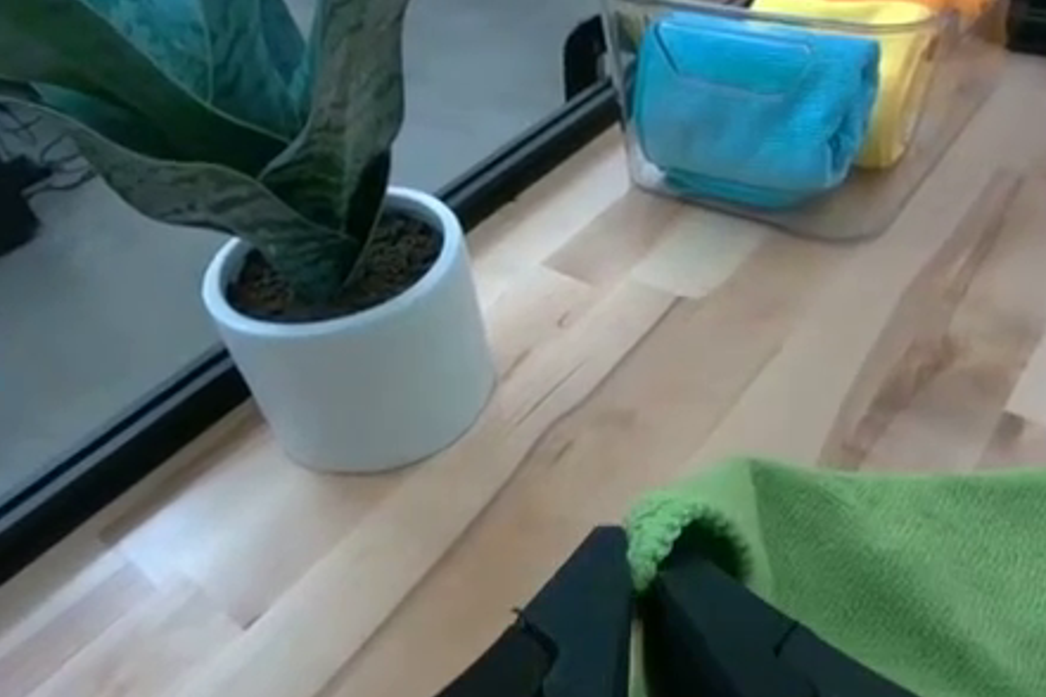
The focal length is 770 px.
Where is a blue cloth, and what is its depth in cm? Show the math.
Position in the image: (753, 88)
Endpoints: (634, 95), (866, 131)
Size in the image = √((866 − 634)² + (131 − 95)²) = 235 px
Actual size ≈ 11.3 cm
Depth = focal length × actual size / size in the image = 770 × 11.3 / 235 = 37.0 cm
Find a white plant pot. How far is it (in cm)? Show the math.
Position in the image: (368, 380)
Endpoints: (243, 376), (475, 301)
Size in the image = √((475 − 243)² + (376 − 301)²) = 244 px
Actual size ≈ 8.9 cm
Depth = focal length × actual size / size in the image = 770 × 8.9 / 244 = 28.1 cm
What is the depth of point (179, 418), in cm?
32.3
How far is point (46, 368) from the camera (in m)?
1.836
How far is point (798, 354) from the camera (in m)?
0.327
